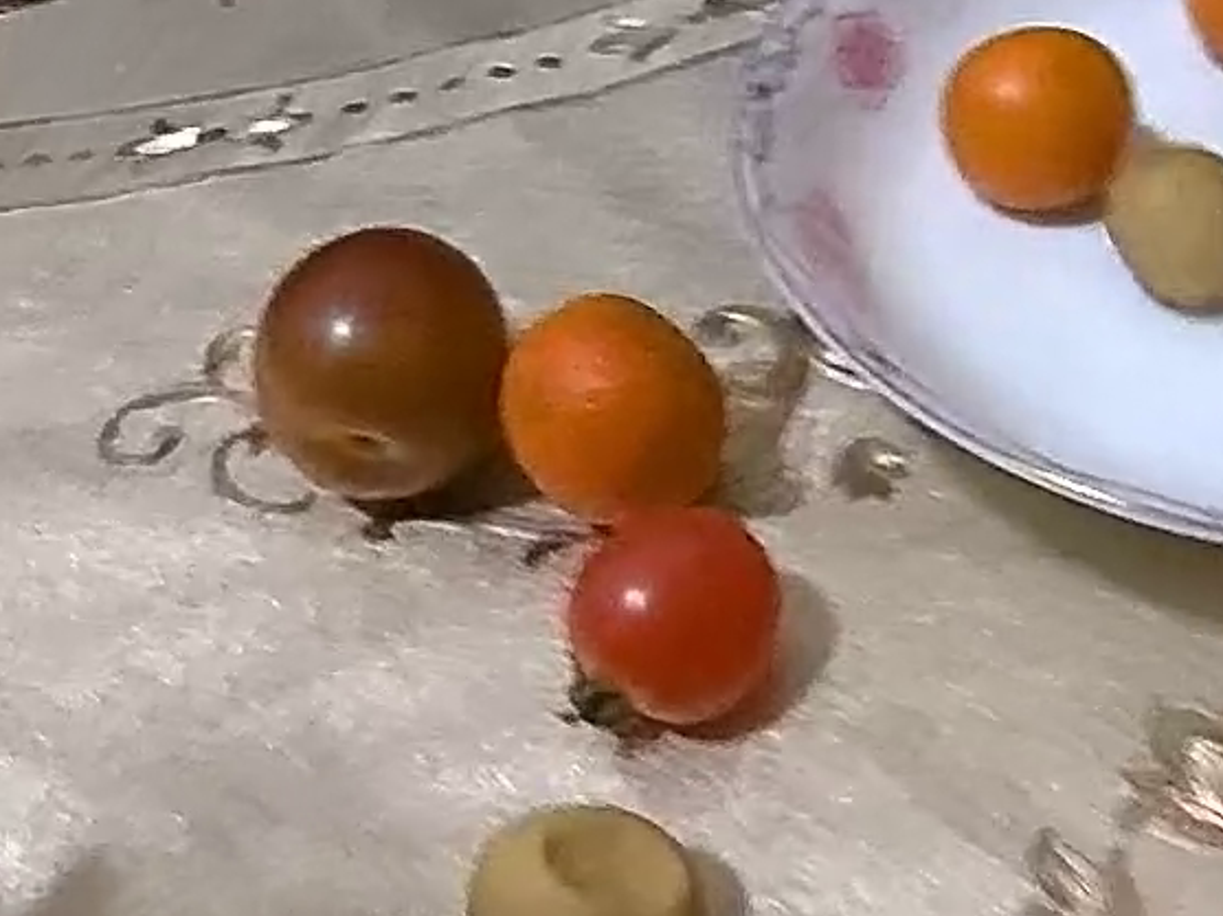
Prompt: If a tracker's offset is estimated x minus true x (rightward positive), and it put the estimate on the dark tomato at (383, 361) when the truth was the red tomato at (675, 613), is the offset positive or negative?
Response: negative

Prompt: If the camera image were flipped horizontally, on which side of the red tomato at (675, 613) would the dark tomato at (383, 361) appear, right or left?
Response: right

